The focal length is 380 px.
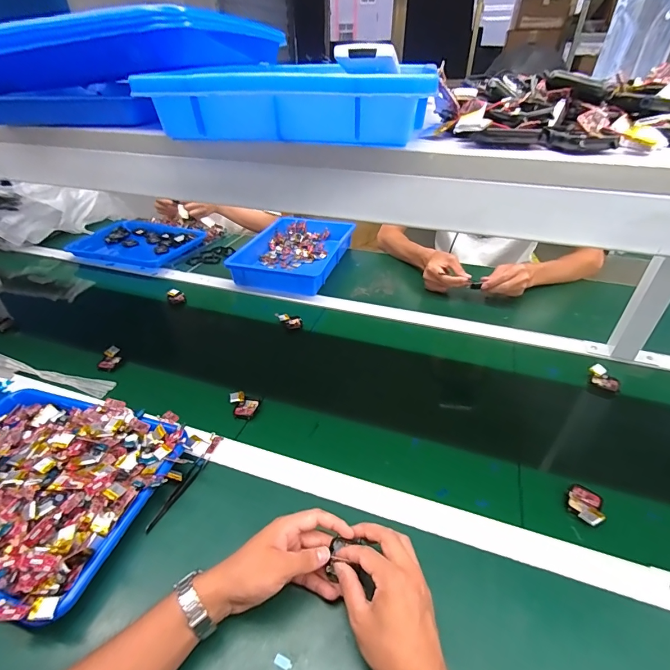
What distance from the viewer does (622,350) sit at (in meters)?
0.681

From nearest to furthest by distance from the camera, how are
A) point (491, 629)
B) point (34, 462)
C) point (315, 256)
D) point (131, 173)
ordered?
point (131, 173) → point (491, 629) → point (34, 462) → point (315, 256)

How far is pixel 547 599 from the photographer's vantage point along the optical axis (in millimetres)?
399

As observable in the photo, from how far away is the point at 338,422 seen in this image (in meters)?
0.587

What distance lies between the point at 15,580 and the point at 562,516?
620mm

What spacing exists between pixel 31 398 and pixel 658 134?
81.3cm

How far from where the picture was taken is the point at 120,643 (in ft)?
1.089

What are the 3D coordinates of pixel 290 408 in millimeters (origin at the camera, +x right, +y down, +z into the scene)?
(-71, 117, 605)

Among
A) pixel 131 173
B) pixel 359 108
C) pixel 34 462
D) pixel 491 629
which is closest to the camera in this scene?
pixel 359 108

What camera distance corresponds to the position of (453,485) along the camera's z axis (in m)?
0.512

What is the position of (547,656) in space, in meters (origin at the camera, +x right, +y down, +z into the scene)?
(0.205, 0.310, 0.365)

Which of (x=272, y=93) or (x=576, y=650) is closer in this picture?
(x=272, y=93)

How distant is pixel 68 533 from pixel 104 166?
379 mm

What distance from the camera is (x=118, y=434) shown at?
0.520 m

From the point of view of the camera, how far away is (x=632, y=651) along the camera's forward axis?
36.3 cm

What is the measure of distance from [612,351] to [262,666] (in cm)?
72.5

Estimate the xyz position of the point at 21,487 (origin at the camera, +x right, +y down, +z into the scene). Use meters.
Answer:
(-0.365, 0.177, 0.440)

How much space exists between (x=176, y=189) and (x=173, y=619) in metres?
0.395

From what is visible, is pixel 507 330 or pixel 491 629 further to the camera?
pixel 507 330

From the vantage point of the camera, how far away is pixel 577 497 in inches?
19.18

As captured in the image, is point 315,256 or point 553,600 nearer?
point 553,600

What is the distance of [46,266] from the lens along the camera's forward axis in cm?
111.9

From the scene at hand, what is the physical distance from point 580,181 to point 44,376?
81.8 cm
